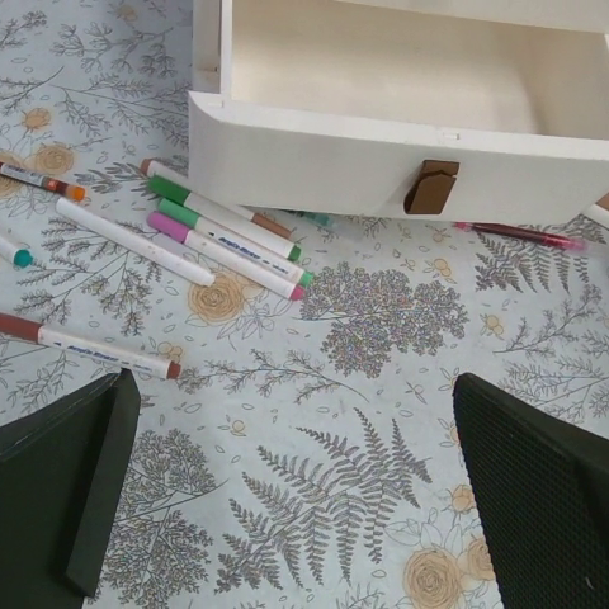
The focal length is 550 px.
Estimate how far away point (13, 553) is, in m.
0.09
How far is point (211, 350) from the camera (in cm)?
37.5
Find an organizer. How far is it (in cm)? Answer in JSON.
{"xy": [348, 127], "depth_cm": 27.4}
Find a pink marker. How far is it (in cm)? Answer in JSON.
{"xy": [161, 222], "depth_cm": 39.3}
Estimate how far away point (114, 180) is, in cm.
40.6
